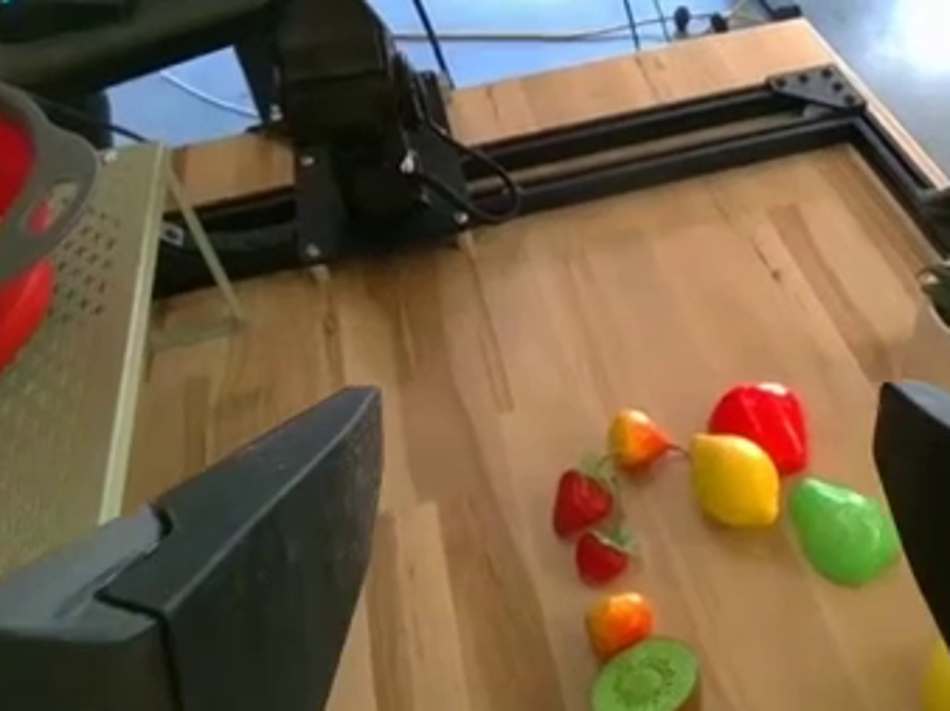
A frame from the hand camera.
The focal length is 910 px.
Calling sorted(objects, key=lambda o: o.y) on pixel coordinates with y pointing down, which is last, the fruit at 645,684 or the strawberry at 583,493?
1) the strawberry 2) the fruit
-> 2)
For someone facing the lens head-on, which arm, left or right, would have to reach across their body to touch the fruit at 645,684?
1) left 2) right
-> 2)
